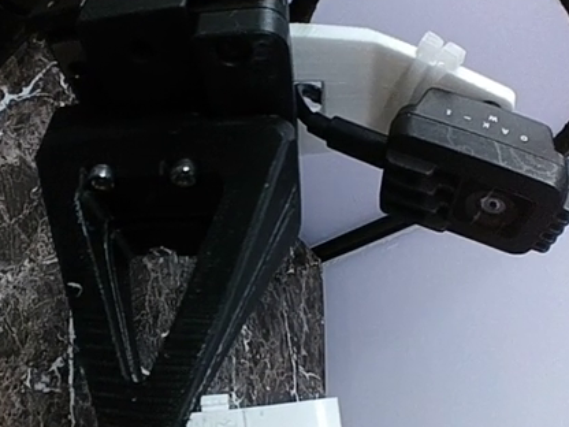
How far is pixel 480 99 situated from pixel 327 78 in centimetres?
4.4

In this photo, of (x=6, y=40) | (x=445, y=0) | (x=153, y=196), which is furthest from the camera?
(x=445, y=0)

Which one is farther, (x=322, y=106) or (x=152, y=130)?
(x=322, y=106)

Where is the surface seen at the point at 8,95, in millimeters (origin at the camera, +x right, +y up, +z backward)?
(-303, 137, -448)

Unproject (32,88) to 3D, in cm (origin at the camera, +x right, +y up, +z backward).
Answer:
(-29.2, 15.2, -48.2)

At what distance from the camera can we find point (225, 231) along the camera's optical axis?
0.100 metres

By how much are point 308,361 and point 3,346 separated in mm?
542

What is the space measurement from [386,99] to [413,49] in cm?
1.7

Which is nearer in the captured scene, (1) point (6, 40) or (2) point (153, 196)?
(2) point (153, 196)

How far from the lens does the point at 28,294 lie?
38.2 cm

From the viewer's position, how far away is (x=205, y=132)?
107mm

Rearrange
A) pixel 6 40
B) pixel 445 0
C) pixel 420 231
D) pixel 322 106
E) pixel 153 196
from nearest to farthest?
pixel 153 196, pixel 322 106, pixel 6 40, pixel 445 0, pixel 420 231

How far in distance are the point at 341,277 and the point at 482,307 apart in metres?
0.319

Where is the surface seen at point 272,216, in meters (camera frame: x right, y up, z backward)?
(-0.003, -0.001, -0.109)

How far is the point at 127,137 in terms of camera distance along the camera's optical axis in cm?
10.8

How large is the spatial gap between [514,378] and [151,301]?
55.4 centimetres

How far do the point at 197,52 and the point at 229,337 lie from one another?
6.4cm

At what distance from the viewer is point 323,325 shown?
3.065 ft

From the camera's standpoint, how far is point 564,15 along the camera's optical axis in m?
0.639

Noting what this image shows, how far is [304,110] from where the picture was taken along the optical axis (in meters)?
0.137

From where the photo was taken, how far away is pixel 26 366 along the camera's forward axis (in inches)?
13.79

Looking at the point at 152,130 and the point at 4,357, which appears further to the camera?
the point at 4,357

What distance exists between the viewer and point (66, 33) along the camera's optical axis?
100 millimetres
